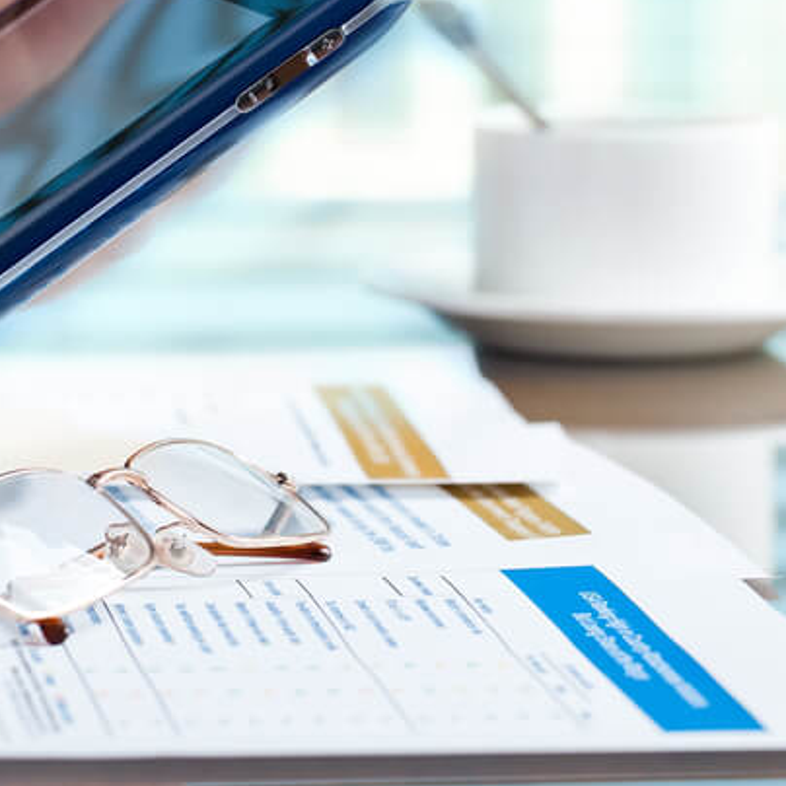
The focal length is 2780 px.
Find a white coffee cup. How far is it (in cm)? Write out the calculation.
Pixel: (625, 211)
Edge pixels: (473, 207), (773, 214)
Apparent span = sqrt((773 - 473)^2 + (214 - 207)^2) = 300 px
Actual span: about 7.9 cm
Distance from the camera = focal length * actual span / apparent span = 2780 * 7.9 / 300 = 73.2 cm
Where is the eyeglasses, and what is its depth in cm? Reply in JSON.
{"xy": [102, 539], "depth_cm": 53.2}
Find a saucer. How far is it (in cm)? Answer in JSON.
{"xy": [635, 323], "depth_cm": 72.1}
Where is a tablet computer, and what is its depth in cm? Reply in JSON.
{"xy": [43, 156], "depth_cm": 56.6}
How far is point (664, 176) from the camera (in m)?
0.728
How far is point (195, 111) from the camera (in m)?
0.538
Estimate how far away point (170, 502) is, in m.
0.556
